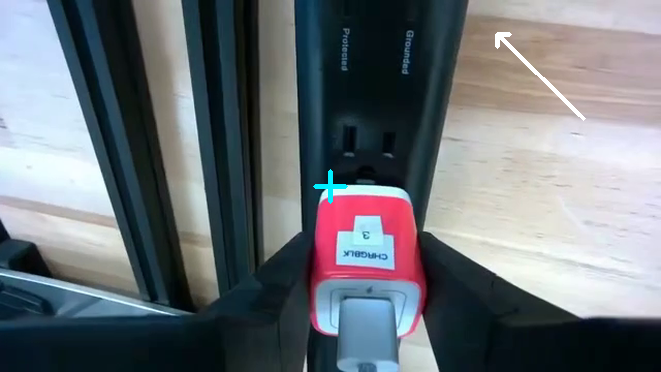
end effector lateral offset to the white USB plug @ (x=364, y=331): 0.3 cm left.
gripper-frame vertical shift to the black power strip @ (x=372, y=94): 4.8 cm up.
